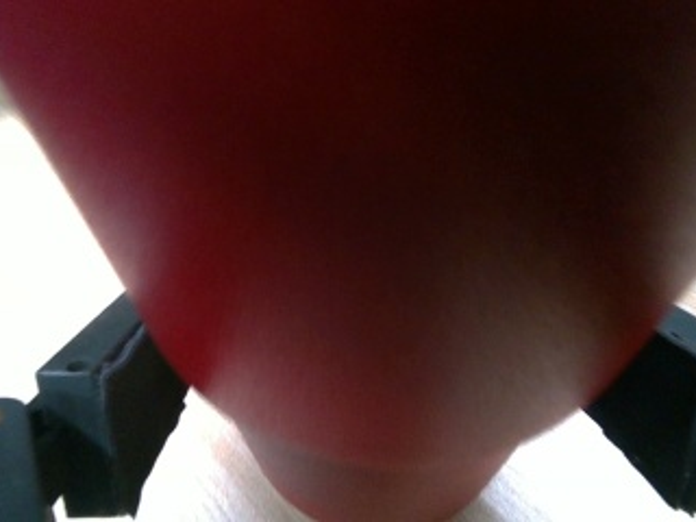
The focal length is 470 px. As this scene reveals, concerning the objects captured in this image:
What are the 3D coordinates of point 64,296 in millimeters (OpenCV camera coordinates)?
(-104, 13, 170)

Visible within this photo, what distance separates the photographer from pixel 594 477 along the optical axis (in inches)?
4.92

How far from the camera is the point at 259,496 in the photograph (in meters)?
0.123

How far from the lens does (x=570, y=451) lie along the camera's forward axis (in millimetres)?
130

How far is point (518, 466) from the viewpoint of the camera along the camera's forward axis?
5.00 inches

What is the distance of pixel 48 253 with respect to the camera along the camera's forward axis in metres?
0.185

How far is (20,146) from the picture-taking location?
0.776ft

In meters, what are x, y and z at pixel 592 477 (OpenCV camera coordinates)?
(0.064, 0.057, 0.125)

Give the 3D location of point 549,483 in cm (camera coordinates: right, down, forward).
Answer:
(5.2, 5.8, 12.4)

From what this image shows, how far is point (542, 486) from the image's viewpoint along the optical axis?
0.124 m

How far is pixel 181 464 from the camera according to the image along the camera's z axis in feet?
0.428

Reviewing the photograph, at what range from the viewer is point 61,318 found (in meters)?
0.163
